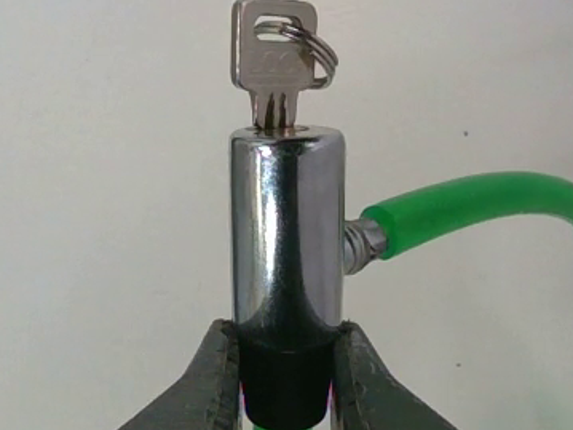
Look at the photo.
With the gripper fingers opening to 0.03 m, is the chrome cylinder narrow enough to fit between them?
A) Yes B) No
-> A
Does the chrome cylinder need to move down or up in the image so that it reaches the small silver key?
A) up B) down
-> A
